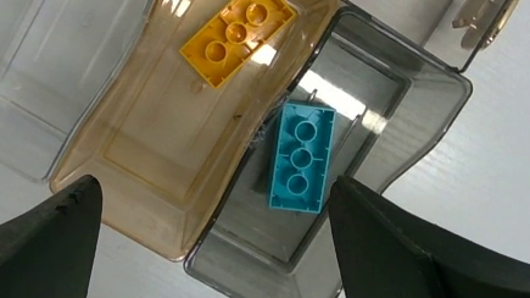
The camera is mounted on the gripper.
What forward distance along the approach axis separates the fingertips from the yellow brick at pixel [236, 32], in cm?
Approx. 13.9 cm.
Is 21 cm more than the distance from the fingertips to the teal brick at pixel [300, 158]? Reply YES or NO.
YES.
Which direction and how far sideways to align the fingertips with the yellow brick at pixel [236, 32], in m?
Right 0.013 m.
